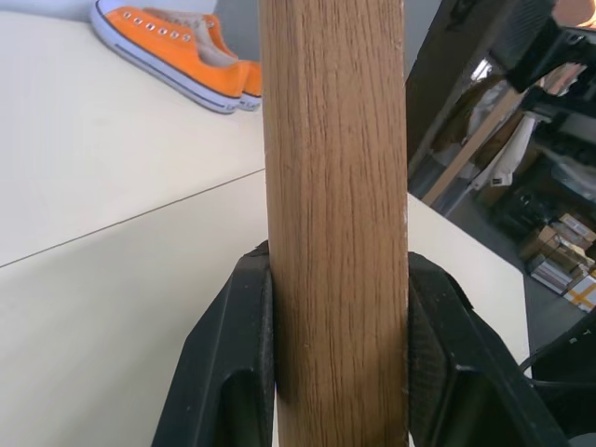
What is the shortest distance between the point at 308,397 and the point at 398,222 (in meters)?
0.039

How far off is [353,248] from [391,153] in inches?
0.81

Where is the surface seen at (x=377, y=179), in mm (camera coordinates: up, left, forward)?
(9, -16, 74)

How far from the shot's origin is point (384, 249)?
0.073m

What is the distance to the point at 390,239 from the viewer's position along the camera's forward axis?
0.241 ft

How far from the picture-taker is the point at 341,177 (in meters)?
0.073

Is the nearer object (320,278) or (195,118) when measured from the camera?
(320,278)

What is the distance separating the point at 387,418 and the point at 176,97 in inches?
19.90

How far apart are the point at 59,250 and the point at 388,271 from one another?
237 mm

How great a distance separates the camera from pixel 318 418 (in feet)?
0.238

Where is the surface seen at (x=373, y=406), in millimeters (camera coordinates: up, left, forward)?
(-36, -15, 72)

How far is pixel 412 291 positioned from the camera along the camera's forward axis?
0.076 metres

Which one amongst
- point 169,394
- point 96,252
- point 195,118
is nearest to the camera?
point 169,394

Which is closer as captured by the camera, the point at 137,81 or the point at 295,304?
the point at 295,304

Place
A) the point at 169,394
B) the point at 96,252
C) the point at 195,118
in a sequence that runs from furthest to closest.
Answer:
the point at 195,118
the point at 96,252
the point at 169,394

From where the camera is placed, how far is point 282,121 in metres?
0.076

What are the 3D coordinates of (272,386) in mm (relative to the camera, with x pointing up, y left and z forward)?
(-31, 5, 72)

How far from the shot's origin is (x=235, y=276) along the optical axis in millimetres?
79

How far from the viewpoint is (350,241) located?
0.072 metres

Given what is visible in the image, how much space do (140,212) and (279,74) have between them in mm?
252

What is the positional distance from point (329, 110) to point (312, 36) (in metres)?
0.015

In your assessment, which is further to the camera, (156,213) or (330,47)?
(156,213)

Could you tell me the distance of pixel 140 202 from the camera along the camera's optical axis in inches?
11.92
